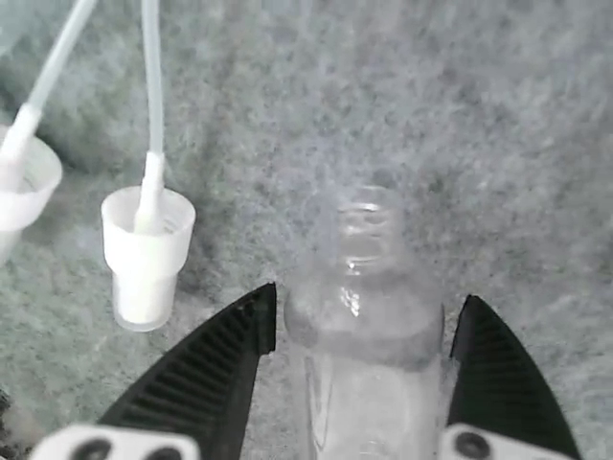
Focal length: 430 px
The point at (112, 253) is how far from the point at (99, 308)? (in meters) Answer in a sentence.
The segment joining the point at (99, 308) and the point at (112, 253) has a length of 0.050 meters.
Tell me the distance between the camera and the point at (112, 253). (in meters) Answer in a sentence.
The point at (112, 253) is at a depth of 0.117 meters.
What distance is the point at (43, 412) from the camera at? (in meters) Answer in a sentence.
Along the camera's viewing axis, the point at (43, 412) is 0.186 meters out.
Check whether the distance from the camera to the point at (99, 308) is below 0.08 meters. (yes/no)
No.
